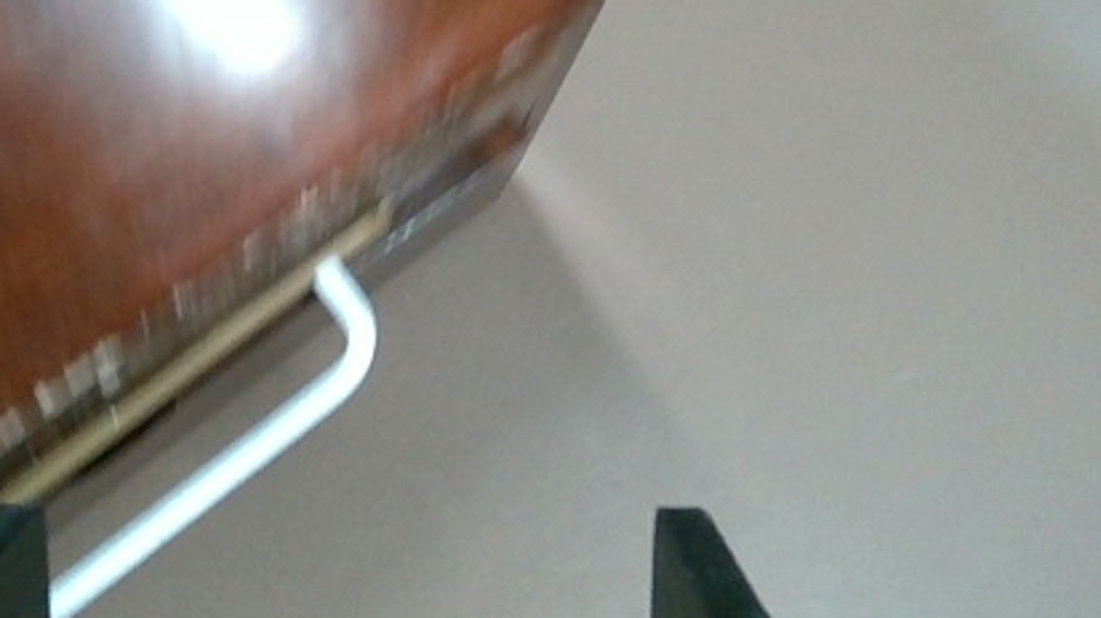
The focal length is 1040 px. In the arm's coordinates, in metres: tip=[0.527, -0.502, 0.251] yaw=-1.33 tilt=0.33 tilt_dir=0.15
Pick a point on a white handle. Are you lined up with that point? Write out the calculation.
White handle: at (313, 406)
Where the gripper would land: (373, 480)
Error right in the picture ≈ -0.013 m
Error up in the picture ≈ 0.027 m
Picture right, in the arm's axes = (cos(yaw), sin(yaw)) = (cos(-1.33), sin(-1.33)) = (0.238, -0.971)
Picture up, in the arm's axes = (-sin(yaw), cos(yaw)) = (0.971, 0.238)
Move = error right × picture right + error up × picture up = -0.013 × (0.238, -0.971) + 0.027 × (0.971, 0.238) = (0.023, 0.019) m
New position = tip + move = (0.527, -0.502) + (0.023, 0.019) = (0.550, -0.483) m
Length of the move = √(0.023² + 0.019²) = 0.030 m
Lined up (within 0.02 m)? 0.030 ≥ 0.02, so no
